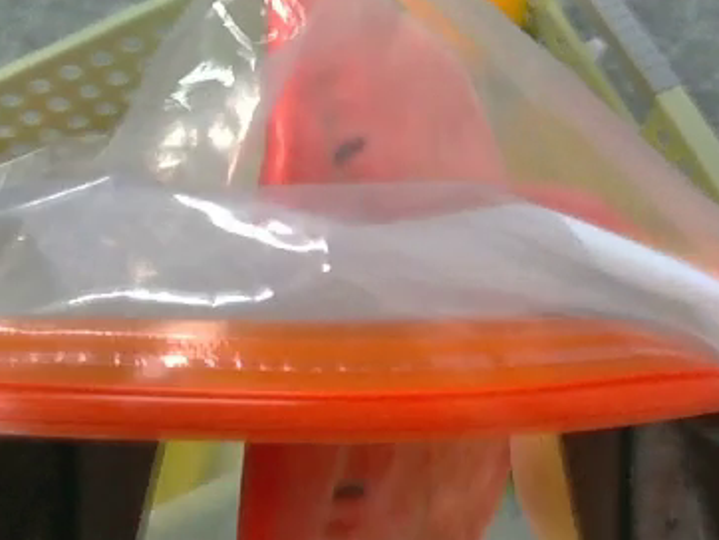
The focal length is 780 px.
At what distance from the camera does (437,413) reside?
0.087 meters

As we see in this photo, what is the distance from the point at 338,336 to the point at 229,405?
0.015m

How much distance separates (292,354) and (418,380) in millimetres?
14

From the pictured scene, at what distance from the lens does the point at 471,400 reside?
0.285 ft

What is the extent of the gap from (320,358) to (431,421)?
0.014m

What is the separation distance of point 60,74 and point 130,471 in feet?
0.883

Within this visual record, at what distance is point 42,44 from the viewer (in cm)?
45.1

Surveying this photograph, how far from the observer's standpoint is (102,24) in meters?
0.338

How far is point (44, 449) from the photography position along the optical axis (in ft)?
0.322

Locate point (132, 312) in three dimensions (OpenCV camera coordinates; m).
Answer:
(-0.026, 0.005, 0.091)

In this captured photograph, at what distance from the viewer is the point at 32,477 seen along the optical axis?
0.095 meters

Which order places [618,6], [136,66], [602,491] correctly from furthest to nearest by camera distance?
1. [136,66]
2. [618,6]
3. [602,491]

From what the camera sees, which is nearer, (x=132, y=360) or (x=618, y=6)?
(x=132, y=360)

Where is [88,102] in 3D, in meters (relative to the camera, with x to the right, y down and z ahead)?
(-0.128, -0.079, 0.368)

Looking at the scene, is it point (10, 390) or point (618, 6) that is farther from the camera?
point (618, 6)

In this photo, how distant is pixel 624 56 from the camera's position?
293mm

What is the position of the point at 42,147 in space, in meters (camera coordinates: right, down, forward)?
(-0.152, -0.059, 0.379)

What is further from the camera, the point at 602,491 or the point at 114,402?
the point at 602,491

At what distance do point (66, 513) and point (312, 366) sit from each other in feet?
0.138

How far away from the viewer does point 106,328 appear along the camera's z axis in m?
0.089

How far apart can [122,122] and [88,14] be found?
0.353 ft

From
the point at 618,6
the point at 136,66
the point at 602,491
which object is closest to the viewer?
the point at 602,491

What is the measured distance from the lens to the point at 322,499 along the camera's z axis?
0.402 ft
